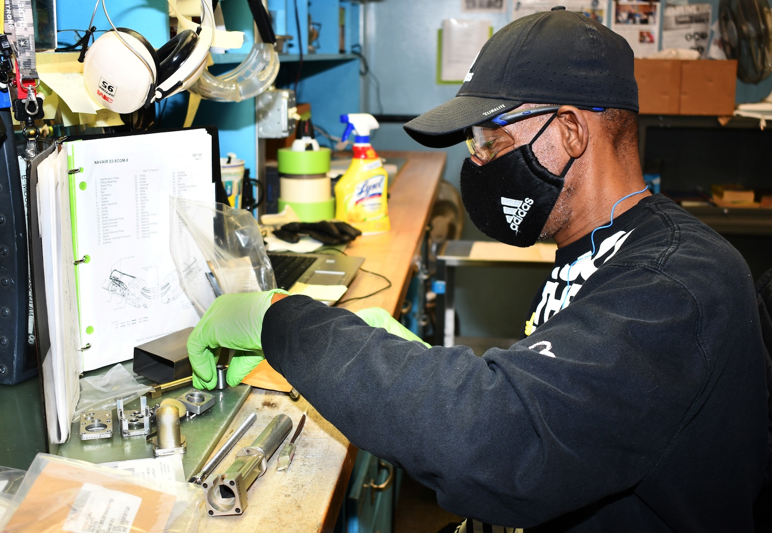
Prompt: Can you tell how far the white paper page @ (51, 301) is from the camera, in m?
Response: roughly 0.985 m

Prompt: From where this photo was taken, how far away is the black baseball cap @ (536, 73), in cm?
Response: roughly 103.6 cm

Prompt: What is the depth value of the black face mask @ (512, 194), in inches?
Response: roughly 43.5 in

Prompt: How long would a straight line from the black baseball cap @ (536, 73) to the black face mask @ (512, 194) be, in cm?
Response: roughly 13.8 cm

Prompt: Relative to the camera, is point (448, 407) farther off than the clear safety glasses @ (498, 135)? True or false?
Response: false

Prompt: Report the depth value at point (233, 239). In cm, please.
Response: roughly 128.6 cm

